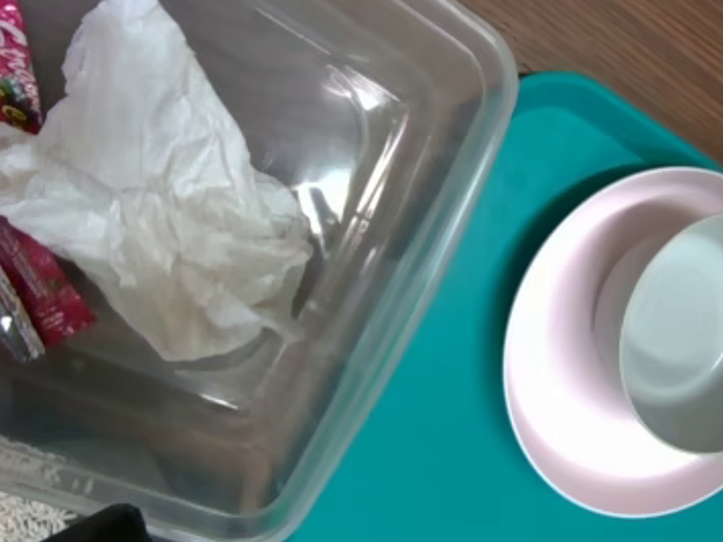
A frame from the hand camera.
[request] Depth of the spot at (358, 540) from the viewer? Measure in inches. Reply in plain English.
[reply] Relative to the camera, the spot at (358, 540) sits at a depth of 12.9 inches.
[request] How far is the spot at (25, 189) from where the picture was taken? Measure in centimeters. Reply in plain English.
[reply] In this image, the depth of the spot at (25, 189) is roughly 23.4 centimeters.
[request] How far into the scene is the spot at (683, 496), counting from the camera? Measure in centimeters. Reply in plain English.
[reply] The spot at (683, 496) is at a depth of 33.7 centimeters.
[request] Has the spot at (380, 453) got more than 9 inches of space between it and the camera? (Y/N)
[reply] Y
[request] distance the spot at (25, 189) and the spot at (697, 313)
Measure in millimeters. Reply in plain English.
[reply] The spot at (25, 189) and the spot at (697, 313) are 312 millimeters apart.
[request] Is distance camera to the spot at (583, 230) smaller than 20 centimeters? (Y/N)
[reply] N
